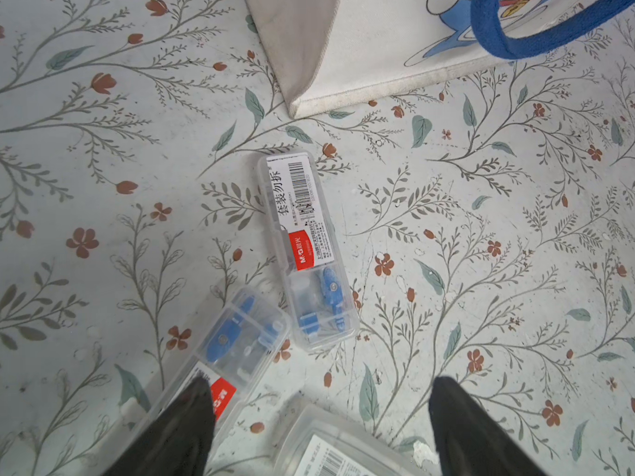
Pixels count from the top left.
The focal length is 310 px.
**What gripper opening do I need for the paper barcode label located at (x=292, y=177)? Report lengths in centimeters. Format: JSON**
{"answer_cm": 3.0}

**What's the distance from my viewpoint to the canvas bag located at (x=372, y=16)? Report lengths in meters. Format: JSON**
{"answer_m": 0.180}

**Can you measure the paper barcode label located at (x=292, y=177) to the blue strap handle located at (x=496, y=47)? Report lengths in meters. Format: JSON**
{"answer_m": 0.151}

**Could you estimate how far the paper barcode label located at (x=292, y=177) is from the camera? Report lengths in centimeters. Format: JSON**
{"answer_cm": 21.4}

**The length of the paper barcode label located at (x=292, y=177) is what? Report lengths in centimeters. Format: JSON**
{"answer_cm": 7.5}

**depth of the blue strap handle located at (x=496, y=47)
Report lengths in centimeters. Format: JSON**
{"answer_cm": 19.6}

